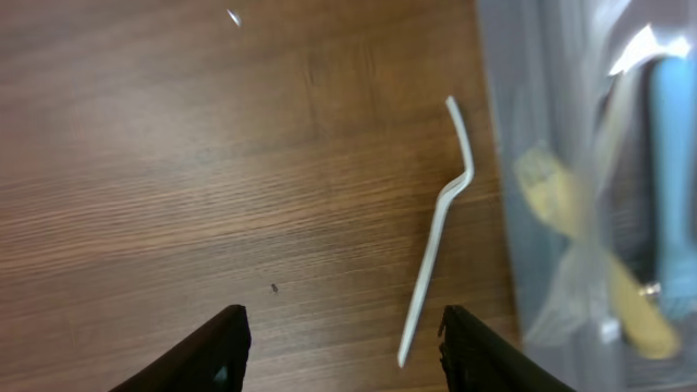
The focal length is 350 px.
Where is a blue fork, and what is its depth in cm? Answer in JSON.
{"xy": [671, 80], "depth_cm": 19.6}
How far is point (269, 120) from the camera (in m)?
0.21
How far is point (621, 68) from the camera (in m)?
0.20
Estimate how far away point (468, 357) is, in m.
0.08
